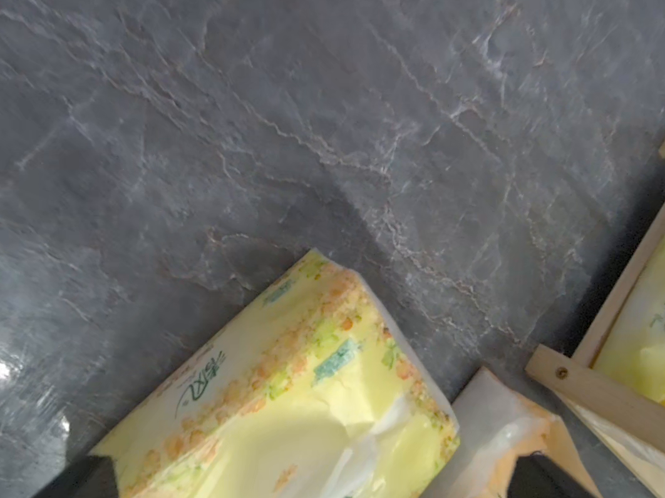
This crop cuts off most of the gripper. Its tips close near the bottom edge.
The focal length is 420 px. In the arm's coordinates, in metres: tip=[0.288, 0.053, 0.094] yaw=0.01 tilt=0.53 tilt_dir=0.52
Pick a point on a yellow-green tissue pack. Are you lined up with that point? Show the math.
Yellow-green tissue pack: pixel (280, 452)
Spot straight below the gripper: (237, 373)
Error right in the picture ≈ 0.011 m
Error up in the picture ≈ -0.025 m
Picture right, in the arm's axes = (cos(yaw), sin(yaw)) = (cos(0.01), sin(0.01)) = (1.000, 0.010)
Picture up, in the arm's axes = (-sin(yaw), cos(yaw)) = (-0.010, 1.000)
Move = error right × picture right + error up × picture up = 0.011 × (1.000, 0.010) + (-0.025) × (-0.010, 1.000) = (0.011, -0.025) m
Target = tip + move = (0.288, 0.053) + (0.011, -0.025) = (0.299, 0.028) m
Length of the move = √(0.011² + (-0.025)²) = 0.027 m
Lined up (within 0.02 m)? 0.027 ≥ 0.02, so no
